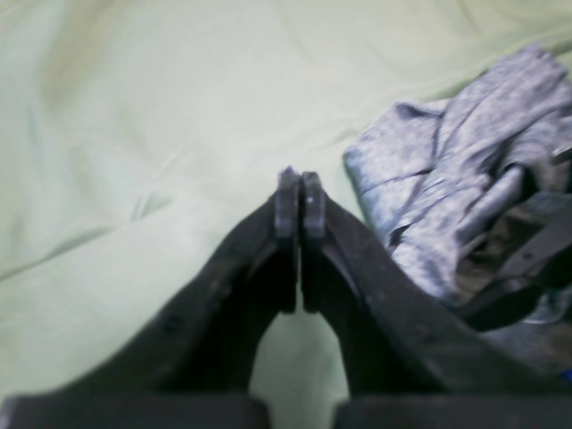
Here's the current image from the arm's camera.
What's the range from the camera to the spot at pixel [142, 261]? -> About 22.3 cm.
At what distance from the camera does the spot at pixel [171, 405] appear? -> That's 4.1 cm.
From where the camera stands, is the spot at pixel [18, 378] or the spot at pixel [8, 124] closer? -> The spot at pixel [18, 378] is closer to the camera.
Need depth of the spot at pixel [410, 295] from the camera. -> It's roughly 6.6 cm from the lens.
